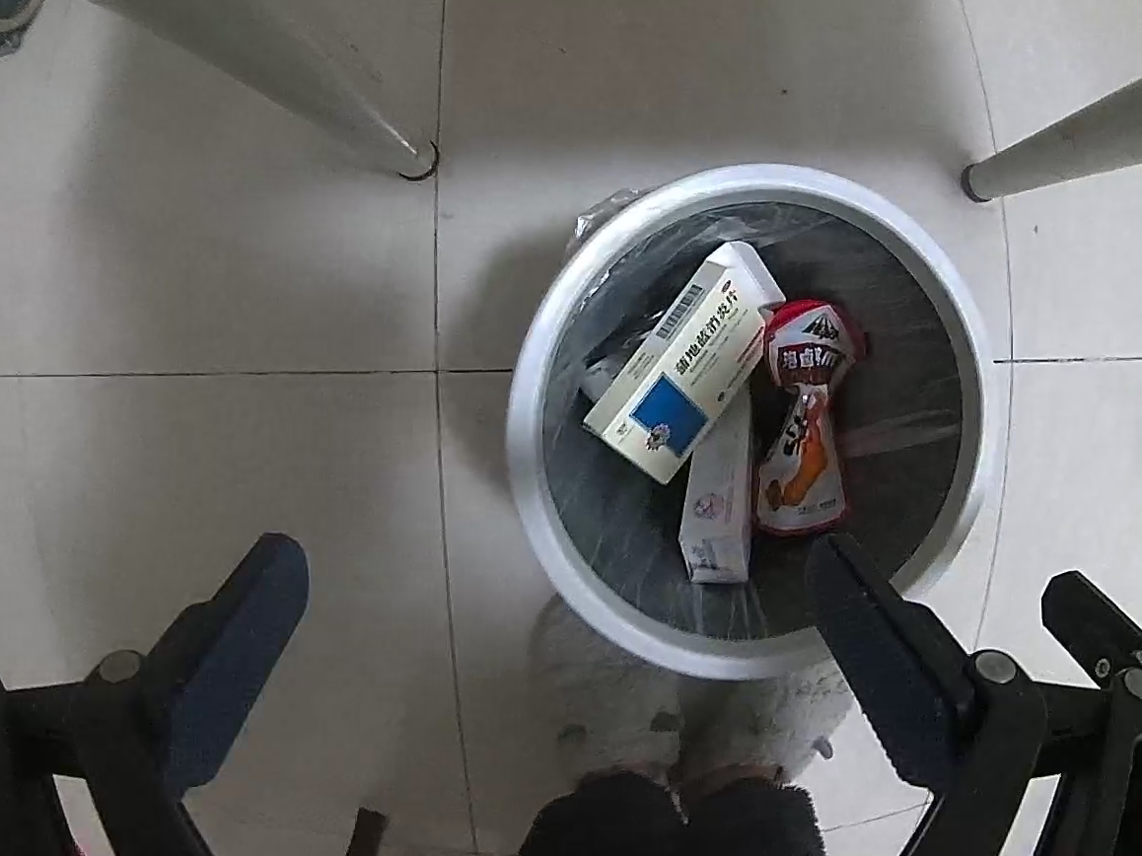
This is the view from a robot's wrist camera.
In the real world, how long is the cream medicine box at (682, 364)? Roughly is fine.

Somewhere around 14 cm.

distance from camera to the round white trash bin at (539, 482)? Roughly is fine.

Close to 26 cm.

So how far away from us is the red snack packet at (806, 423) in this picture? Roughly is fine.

That's 37 cm.

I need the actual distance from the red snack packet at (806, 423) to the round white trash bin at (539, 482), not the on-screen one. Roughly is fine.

I'd say 20 cm.

